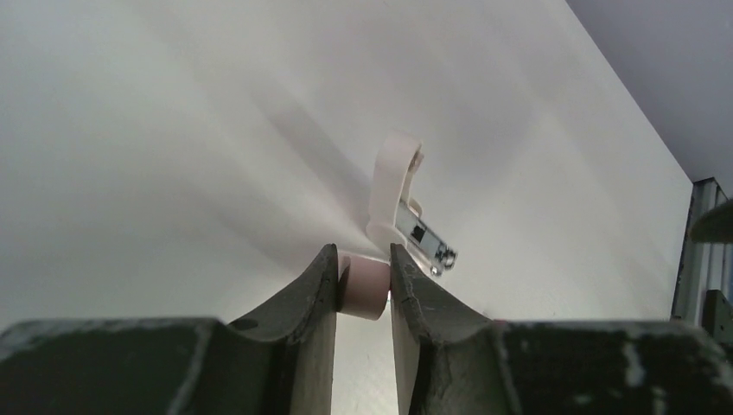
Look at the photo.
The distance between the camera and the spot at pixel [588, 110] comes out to 0.418 metres.
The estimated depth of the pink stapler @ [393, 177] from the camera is 0.175 metres.
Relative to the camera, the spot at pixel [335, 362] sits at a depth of 0.192 metres.
